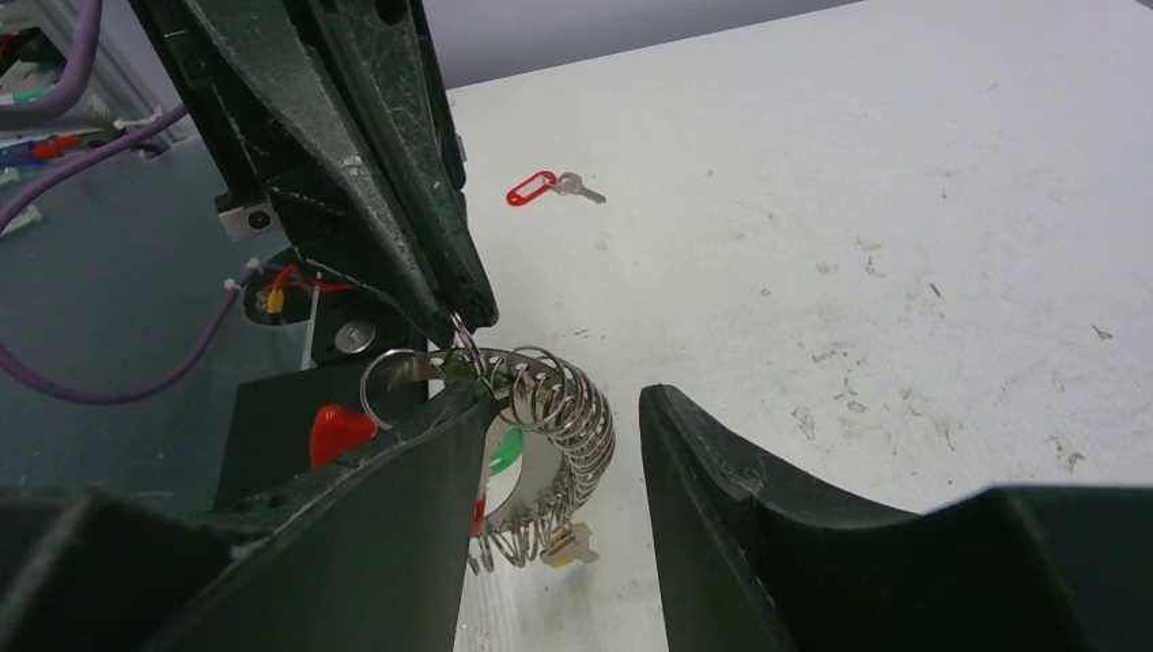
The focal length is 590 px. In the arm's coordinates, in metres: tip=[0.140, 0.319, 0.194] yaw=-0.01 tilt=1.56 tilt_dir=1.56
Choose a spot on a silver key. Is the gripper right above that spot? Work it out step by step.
Silver key: pixel (570, 186)
Where the gripper would land: (560, 397)
Offset right in the picture ≈ -0.023 m
Offset up in the picture ≈ 0.332 m
Picture right, in the arm's axes = (cos(yaw), sin(yaw)) = (cos(-0.01), sin(-0.01)) = (1.000, -0.010)
Picture up, in the arm's axes = (-sin(yaw), cos(yaw)) = (0.010, 1.000)
Move = offset right × picture right + offset up × picture up = -0.023 × (1.000, -0.010) + 0.332 × (0.010, 1.000) = (-0.020, 0.332) m
New position = tip + move = (0.140, 0.319) + (-0.020, 0.332) = (0.120, 0.651) m
Distance to move = √((-0.020)² + 0.332²) = 0.333 m
Lined up (within 0.02 m)? 0.333 ≥ 0.02, so no
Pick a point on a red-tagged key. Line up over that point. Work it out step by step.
Red-tagged key: pixel (535, 186)
Where the gripper would land: (560, 397)
Offset right in the picture ≈ -0.054 m
Offset up in the picture ≈ 0.337 m
Picture right, in the arm's axes = (cos(yaw), sin(yaw)) = (cos(-0.01), sin(-0.01)) = (1.000, -0.010)
Picture up, in the arm's axes = (-sin(yaw), cos(yaw)) = (0.010, 1.000)
Move = offset right × picture right + offset up × picture up = -0.054 × (1.000, -0.010) + 0.337 × (0.010, 1.000) = (-0.051, 0.338) m
New position = tip + move = (0.140, 0.319) + (-0.051, 0.338) = (0.089, 0.657) m
Distance to move = √((-0.051)² + 0.338²) = 0.342 m
Lined up before the move (within 0.02 m)? 0.342 ≥ 0.02, so no
